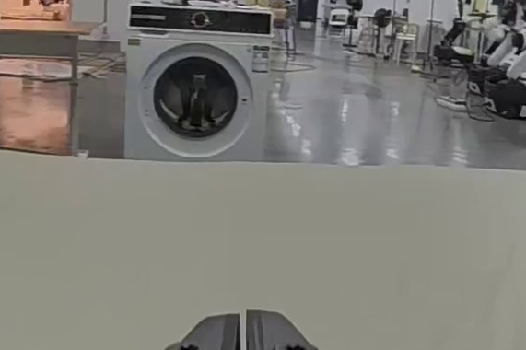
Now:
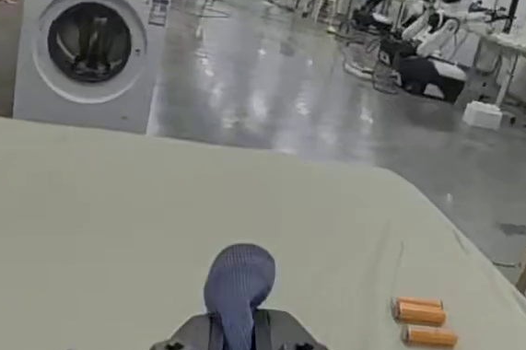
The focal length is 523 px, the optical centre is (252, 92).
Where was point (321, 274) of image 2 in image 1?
[497, 264]
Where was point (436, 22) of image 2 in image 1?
[520, 43]
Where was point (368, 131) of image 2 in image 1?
[465, 162]
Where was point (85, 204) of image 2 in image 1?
[249, 227]
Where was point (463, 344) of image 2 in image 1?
out of view
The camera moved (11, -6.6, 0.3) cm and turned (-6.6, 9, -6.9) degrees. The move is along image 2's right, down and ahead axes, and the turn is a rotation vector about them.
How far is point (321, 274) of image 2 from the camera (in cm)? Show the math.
Same point in image 1: (497, 264)
Lens distortion: too large to triangulate
Depth ≈ 70.8 cm
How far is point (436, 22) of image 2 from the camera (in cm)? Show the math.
Same point in image 1: (520, 43)
Lens distortion: too large to triangulate
Depth ≈ 509.1 cm
